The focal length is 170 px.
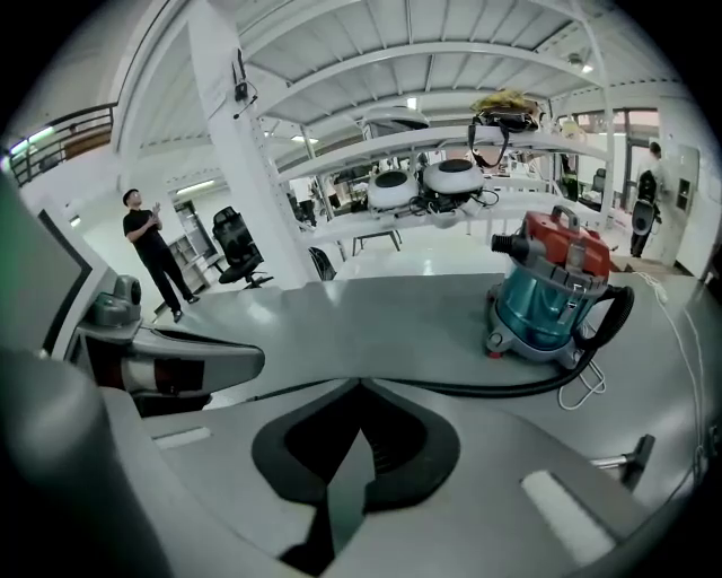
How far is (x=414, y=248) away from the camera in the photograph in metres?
1.59

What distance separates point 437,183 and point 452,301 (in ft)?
1.99

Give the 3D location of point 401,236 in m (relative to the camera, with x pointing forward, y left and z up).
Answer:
(1.951, -0.488, 0.662)

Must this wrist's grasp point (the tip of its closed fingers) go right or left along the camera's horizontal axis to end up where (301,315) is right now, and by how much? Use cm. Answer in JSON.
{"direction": "left", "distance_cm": 32.2}

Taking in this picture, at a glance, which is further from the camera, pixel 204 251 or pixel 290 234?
pixel 204 251

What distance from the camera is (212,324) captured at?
1.14 m

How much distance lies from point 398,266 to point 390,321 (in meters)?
0.72

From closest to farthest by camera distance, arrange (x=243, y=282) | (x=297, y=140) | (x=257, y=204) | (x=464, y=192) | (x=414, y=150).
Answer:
(x=464, y=192)
(x=257, y=204)
(x=414, y=150)
(x=243, y=282)
(x=297, y=140)

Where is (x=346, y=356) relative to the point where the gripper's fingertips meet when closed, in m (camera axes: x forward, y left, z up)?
(0.548, 0.045, -0.201)

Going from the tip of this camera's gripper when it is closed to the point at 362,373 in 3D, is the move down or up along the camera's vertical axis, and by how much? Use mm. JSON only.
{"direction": "down", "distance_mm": 238}

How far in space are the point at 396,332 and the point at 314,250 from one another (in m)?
1.21

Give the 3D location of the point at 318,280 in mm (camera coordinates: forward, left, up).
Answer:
(1301, 319, 90)

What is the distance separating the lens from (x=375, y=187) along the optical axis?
86.1cm

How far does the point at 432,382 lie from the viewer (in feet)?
1.63

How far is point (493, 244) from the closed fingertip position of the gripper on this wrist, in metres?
0.49

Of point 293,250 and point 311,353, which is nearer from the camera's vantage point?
point 311,353

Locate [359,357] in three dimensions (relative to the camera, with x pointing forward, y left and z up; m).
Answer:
(0.640, 0.003, -0.252)

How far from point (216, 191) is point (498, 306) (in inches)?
271.41

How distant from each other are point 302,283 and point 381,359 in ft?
2.69

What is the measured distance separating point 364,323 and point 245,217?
973 mm

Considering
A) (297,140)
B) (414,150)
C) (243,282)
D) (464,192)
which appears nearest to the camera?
(464,192)

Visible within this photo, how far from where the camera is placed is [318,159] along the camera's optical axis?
72.4 centimetres

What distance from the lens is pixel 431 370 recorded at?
52.8cm

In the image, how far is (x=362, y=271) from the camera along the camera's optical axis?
143.5 cm

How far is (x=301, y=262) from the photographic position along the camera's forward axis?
1147 mm

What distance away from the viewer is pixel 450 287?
828mm

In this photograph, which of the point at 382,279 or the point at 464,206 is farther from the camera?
the point at 382,279
